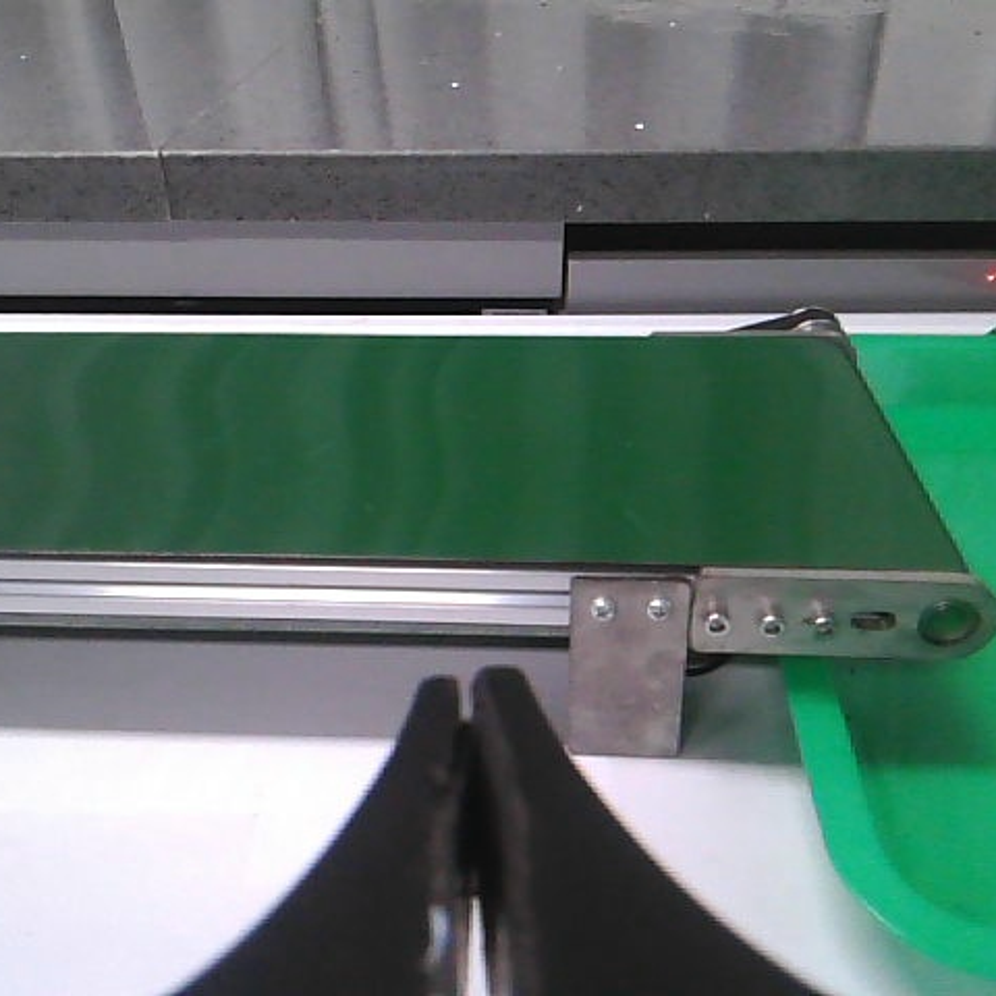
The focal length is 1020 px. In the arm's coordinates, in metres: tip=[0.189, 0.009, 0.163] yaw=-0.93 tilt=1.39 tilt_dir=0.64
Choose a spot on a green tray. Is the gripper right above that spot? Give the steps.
Green tray: pixel (988, 706)
Where the gripper would land: below the image
Error right in the image ~ 0.160 m
Error up in the image ~ 0.158 m
Image right, in the arm's axes = (cos(yaw), sin(yaw)) = (cos(-0.93), sin(-0.93)) = (0.598, -0.802)
Image up, in the arm's axes = (-sin(yaw), cos(yaw)) = (0.802, 0.598)
Move = error right * image right + error up * image up = 0.160 * (0.598, -0.802) + 0.158 * (0.802, 0.598) = (0.222, -0.034) m
Target = tip + move = (0.189, 0.009) + (0.222, -0.034) = (0.411, -0.025) m
Length of the move = sqrt(0.222**2 + (-0.034)**2) = 0.225 m
Lined up (within 0.02 m)? 0.225 >= 0.02, so no
